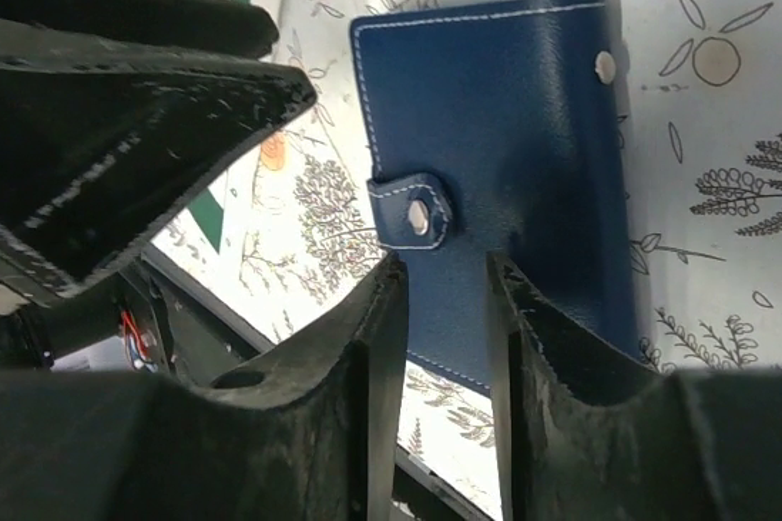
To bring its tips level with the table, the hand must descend 0.027 m.
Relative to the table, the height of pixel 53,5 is 0.073 m.
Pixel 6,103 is 0.095 m above the table.
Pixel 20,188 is 0.097 m above the table.
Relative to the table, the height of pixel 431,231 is 0.021 m.
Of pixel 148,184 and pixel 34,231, pixel 34,231 is higher.
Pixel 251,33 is 0.023 m above the table.
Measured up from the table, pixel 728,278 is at 0.000 m.
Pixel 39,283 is 0.099 m above the table.
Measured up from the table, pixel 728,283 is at 0.000 m.
